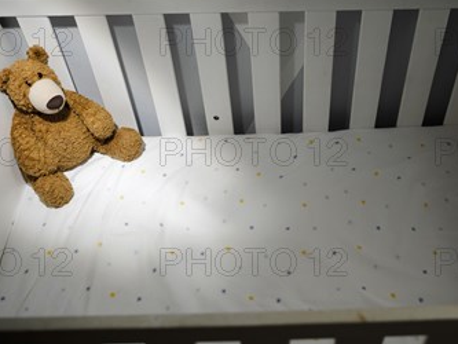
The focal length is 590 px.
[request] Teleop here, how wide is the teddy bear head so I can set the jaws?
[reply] approximately 11.7 cm
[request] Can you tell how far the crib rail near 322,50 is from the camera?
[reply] approximately 110.1 cm
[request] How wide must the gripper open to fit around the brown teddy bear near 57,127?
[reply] approximately 18.1 cm
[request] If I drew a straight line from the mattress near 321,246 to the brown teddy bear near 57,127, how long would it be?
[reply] approximately 54.5 cm
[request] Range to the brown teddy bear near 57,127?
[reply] approximately 110.4 cm
